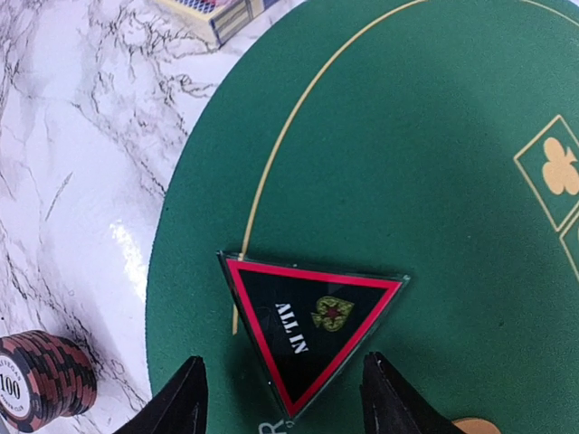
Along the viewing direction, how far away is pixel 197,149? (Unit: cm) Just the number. 12.6
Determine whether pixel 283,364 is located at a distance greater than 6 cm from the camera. yes
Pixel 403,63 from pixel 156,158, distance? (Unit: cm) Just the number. 12.3
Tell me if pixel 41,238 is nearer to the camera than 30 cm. yes
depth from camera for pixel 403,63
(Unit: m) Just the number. 0.129
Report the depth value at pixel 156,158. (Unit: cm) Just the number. 12.9
